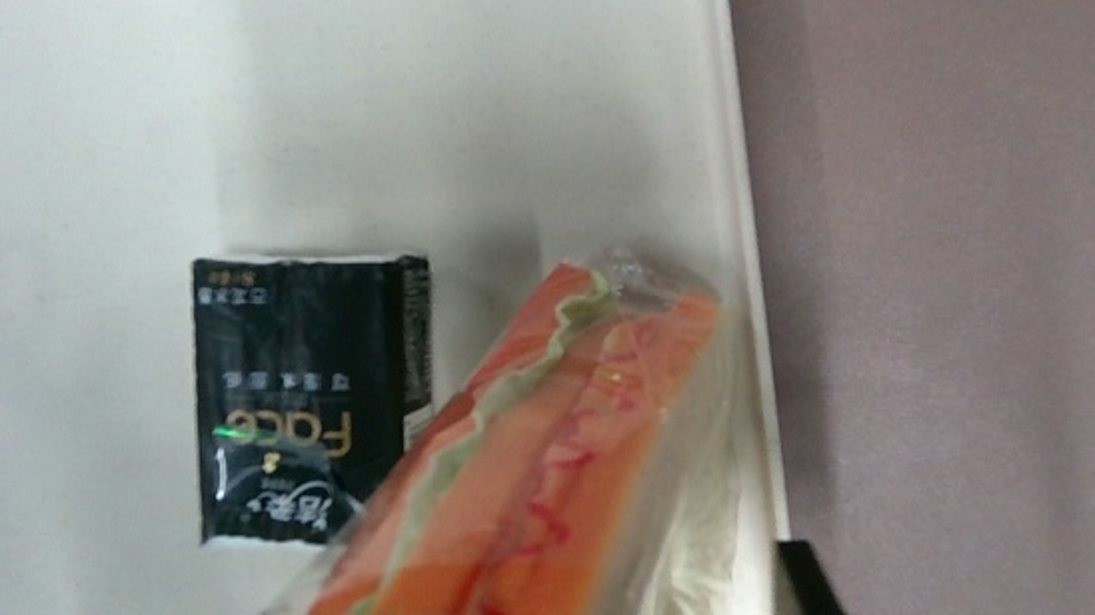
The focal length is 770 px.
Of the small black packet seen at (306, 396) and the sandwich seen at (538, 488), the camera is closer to the sandwich.
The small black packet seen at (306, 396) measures 5.5 cm across.
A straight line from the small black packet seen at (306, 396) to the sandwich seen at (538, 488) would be 8.8 cm long.
